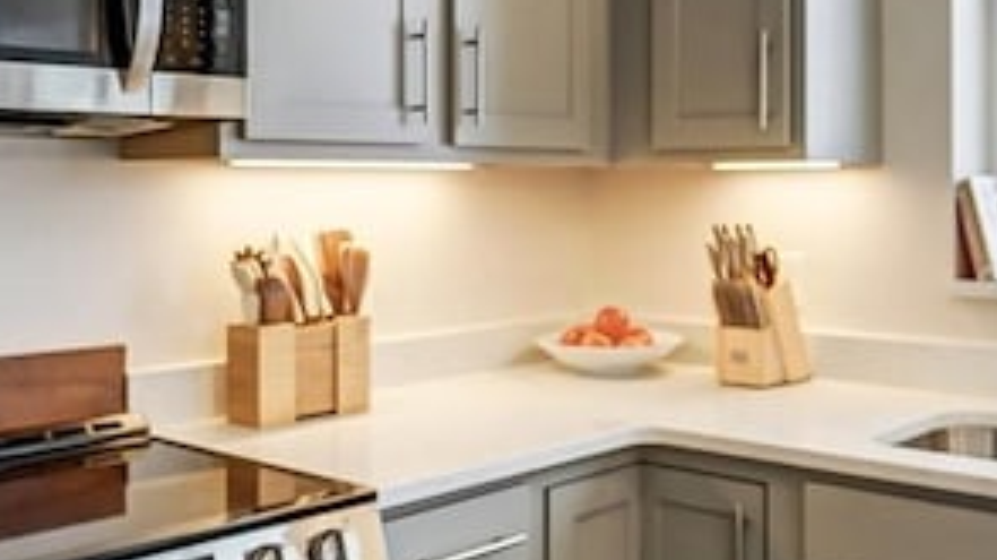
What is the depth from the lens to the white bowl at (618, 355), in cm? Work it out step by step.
Edge pixels: (535, 348), (683, 342)
True size parallel to the image plane ≈ 31.4 cm
Size in pixels = √((683 - 535)² + (348 - 342)²) = 148 px
Focal length ≈ 1320 px
Distance from the camera = focal length · true size / size in pixels = 1320 · 31.4 / 148 = 280.1 cm
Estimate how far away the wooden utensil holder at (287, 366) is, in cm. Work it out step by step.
Edge pixels: (222, 372), (371, 372)
True size parallel to the image plane ≈ 26.2 cm
Size in pixels = 371 - 222 = 149 px
Distance from the camera = focal length · true size / size in pixels = 1320 · 26.2 / 149 = 232.1 cm
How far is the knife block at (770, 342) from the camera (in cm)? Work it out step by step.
Edge pixels: (782, 278), (781, 386)
True size parallel to the image plane ≈ 22.0 cm
Size in pixels = √((782 - 781)² + (386 - 278)²) = 108 px
Distance from the camera = focal length · true size / size in pixels = 1320 · 22.0 / 108 = 268.9 cm
